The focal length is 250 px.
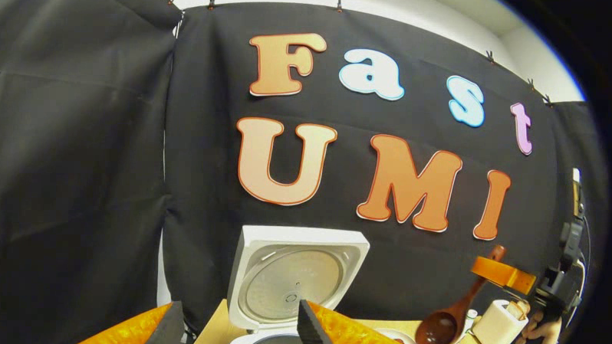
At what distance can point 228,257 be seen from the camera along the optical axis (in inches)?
34.41

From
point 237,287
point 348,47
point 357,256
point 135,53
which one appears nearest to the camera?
point 237,287

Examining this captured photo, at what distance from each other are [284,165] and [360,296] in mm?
615

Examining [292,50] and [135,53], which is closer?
[135,53]

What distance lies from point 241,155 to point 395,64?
71.9 cm

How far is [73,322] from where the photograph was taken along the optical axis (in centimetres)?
29.7

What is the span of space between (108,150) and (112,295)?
52.6 cm

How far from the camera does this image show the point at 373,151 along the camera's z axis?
0.814 meters

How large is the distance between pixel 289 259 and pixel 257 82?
0.732 m

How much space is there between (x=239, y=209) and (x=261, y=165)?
0.656 feet

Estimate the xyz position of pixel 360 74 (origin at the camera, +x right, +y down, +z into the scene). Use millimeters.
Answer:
(218, -404, 826)

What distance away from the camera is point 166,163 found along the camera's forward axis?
0.821 metres

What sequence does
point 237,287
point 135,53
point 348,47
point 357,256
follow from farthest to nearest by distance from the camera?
point 348,47 > point 135,53 > point 357,256 > point 237,287

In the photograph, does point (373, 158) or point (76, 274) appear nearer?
point (76, 274)

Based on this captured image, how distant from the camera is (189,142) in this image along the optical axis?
0.840m

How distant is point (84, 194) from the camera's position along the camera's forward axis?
43.0 cm

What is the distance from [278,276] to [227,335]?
384mm

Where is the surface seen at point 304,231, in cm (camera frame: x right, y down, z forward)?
(-0.1, 10.7, 38.0)

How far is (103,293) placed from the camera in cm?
45.0

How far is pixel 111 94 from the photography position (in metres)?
0.510

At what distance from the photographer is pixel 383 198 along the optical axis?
2.648 feet

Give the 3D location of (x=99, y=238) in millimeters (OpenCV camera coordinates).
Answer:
(-561, 196, 471)
